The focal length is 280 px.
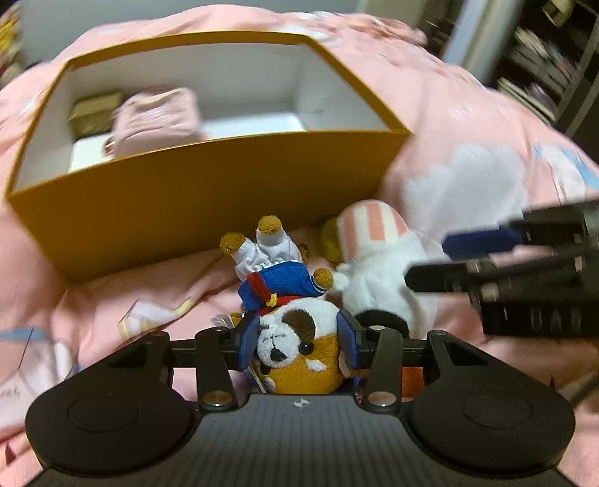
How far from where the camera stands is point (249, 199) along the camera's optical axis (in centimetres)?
19.4

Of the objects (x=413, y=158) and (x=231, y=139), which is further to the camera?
(x=413, y=158)

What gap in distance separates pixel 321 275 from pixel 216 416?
0.117 m

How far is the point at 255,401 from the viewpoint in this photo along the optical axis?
2.37 inches

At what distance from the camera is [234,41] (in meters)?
0.253

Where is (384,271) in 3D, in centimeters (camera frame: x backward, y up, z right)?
(-17.3, -1.3, 5.3)

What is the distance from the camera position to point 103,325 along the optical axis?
15.9 cm

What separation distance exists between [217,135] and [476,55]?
221.2 cm

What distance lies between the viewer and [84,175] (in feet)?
0.368

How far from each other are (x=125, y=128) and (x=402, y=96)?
0.946 feet

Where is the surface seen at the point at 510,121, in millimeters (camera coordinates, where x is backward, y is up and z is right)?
(-215, 140, 226)

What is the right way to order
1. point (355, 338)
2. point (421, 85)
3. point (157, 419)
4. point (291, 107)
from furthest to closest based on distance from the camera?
1. point (291, 107)
2. point (421, 85)
3. point (355, 338)
4. point (157, 419)

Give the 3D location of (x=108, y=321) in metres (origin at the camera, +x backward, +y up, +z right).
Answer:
(-0.161, -0.050, -0.139)

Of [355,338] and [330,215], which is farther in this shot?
[330,215]

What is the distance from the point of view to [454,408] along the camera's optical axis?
0.166 feet

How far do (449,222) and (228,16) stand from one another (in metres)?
0.654

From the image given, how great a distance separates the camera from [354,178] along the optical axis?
225 mm

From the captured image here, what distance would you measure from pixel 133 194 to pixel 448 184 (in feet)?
0.797

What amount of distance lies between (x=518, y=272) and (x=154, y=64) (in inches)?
14.38

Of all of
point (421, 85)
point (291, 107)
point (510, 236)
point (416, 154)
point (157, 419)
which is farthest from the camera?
point (291, 107)

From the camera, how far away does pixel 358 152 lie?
19.6 cm

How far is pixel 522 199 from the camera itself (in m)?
0.185
